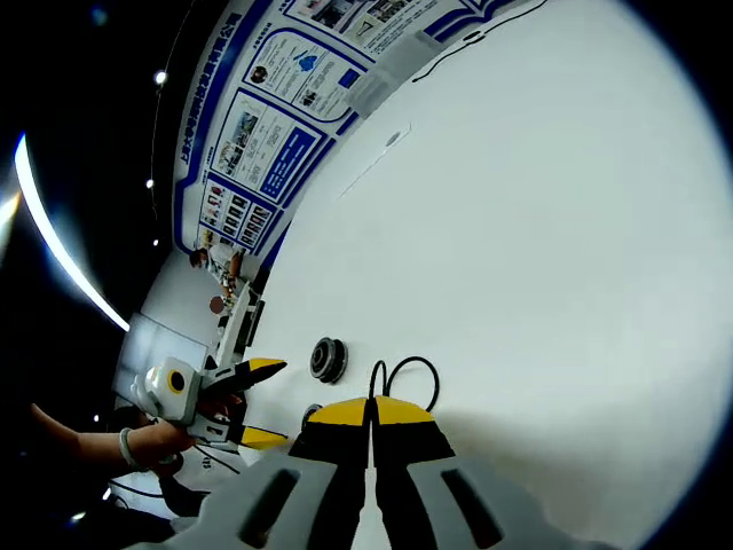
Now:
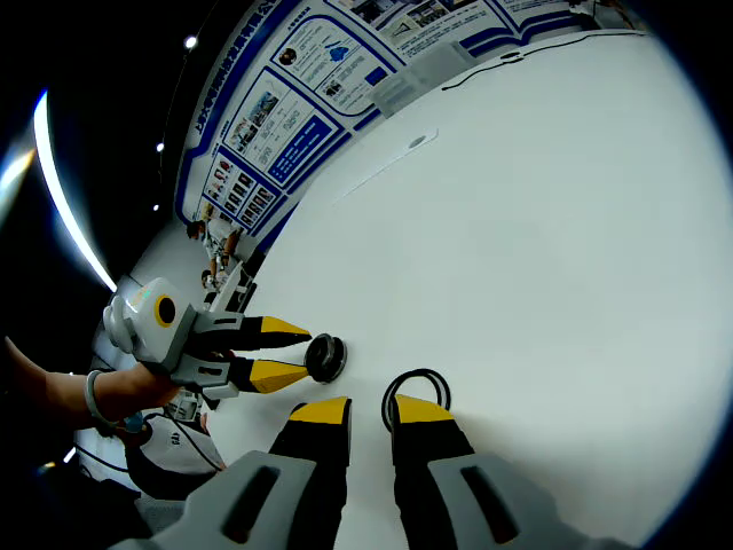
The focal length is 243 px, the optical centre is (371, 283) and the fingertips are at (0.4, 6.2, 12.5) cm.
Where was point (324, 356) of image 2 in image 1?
[326, 358]
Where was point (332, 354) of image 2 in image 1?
[334, 355]
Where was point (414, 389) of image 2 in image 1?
[407, 379]
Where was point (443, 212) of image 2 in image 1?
[424, 203]
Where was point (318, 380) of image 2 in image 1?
[325, 382]
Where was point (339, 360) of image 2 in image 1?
[341, 360]
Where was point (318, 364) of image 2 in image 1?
[322, 367]
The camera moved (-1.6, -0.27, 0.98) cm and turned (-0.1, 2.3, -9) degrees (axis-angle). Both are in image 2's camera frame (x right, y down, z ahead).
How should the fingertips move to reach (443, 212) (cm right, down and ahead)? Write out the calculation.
Match in image 1: (424, 203)
Lens distortion: too large to triangulate
Depth ≈ 21.9 cm
Right of the camera ≈ 7.0 cm
Down from the camera ≈ -6.8 cm
From the fingertips = (right, down, depth) - fingertips = (7.0, -6.8, 21.9) - (0.4, 6.2, 12.5) = (6.6, -13.0, 9.4) cm
Between the fingers? no
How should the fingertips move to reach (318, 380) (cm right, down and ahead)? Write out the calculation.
Match in image 1: (325, 382)
Lens distortion: too large to triangulate
Depth ≈ 19.7 cm
Right of the camera ≈ -4.6 cm
Down from the camera ≈ 8.5 cm
From the fingertips = (right, down, depth) - fingertips = (-4.6, 8.5, 19.7) - (0.4, 6.2, 12.5) = (-5.0, 2.3, 7.2) cm
Between the fingers? no
